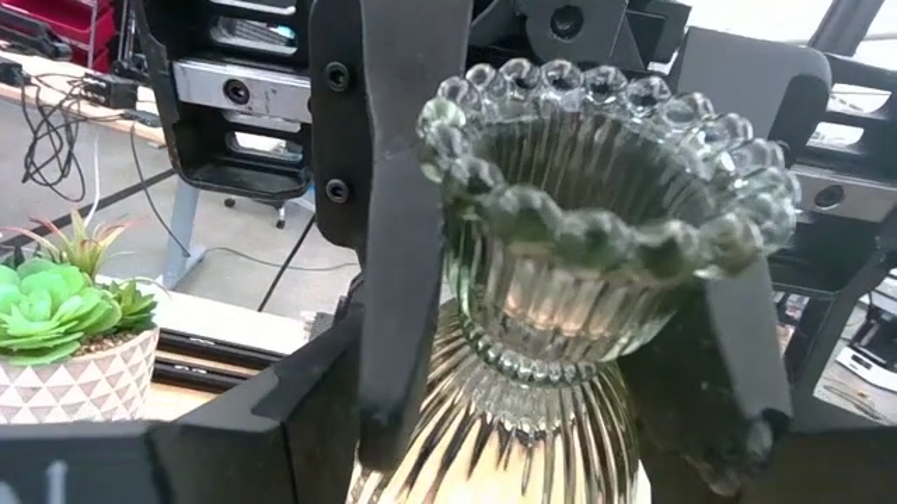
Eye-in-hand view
- Quick one, camera's view: which side of the green plant near (58, 310) is closer to the gripper, left or right?
[1] left
[2] right
- 2
- Does dragging the white patterned pot near (91, 389) leftward take it away from the middle of the image?
[1] yes
[2] no
- 1
- When listing objects in order starting from the image's right edge, does the green plant near (58, 310) come before or after the gripper?
[1] after
[2] before
- 1
